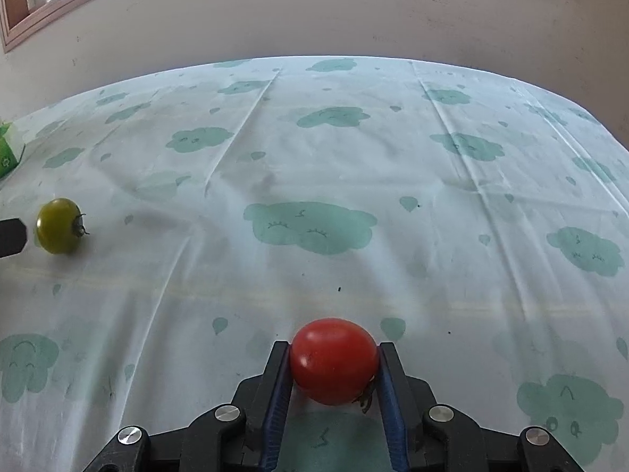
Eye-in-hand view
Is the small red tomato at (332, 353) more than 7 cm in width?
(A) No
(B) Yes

(A) No

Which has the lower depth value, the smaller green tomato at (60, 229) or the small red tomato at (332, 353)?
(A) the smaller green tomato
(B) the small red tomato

(B) the small red tomato

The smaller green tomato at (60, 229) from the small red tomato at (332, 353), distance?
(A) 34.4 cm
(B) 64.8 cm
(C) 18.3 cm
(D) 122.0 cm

(C) 18.3 cm

